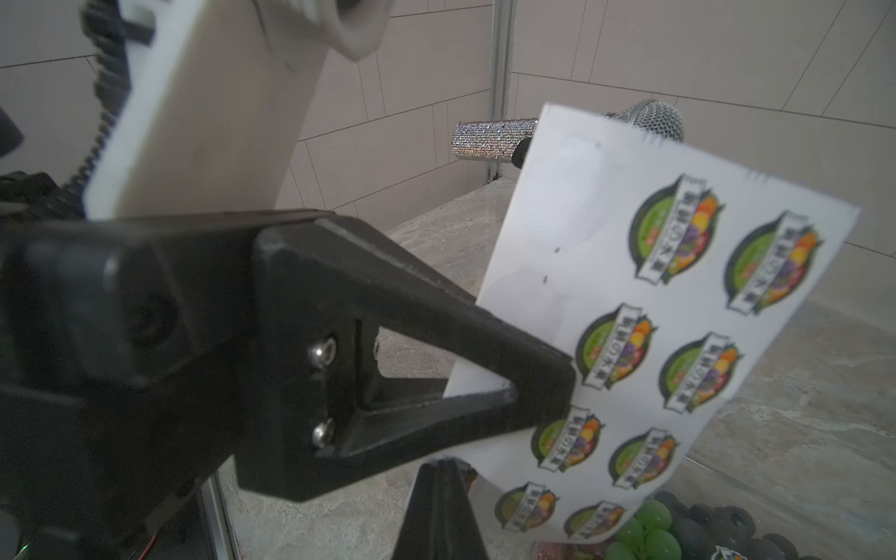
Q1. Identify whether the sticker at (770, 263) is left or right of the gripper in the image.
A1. Right.

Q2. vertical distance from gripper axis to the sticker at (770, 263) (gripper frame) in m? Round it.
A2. 0.06 meters up.

